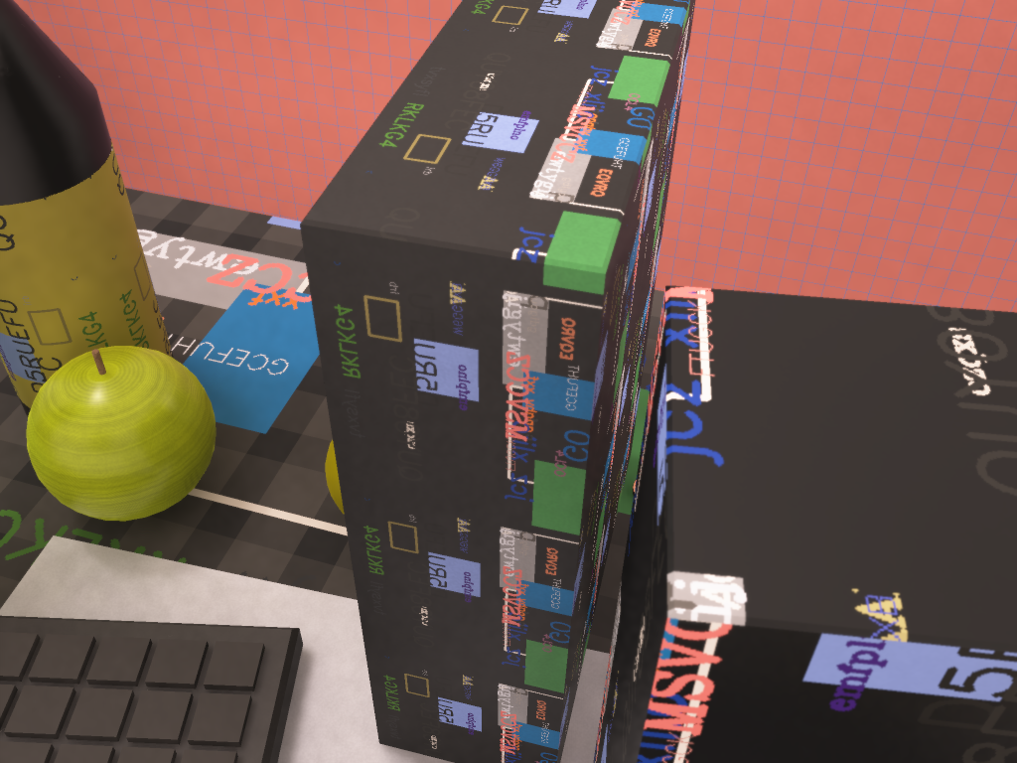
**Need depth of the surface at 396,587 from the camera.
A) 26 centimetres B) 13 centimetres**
A

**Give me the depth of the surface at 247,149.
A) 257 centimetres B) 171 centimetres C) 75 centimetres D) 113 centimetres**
C

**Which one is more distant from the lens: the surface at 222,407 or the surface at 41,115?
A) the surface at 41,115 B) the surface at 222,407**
B

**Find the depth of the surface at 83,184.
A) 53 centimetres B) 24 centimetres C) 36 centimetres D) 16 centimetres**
C

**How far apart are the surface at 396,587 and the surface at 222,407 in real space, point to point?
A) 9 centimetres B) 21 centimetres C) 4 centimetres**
B

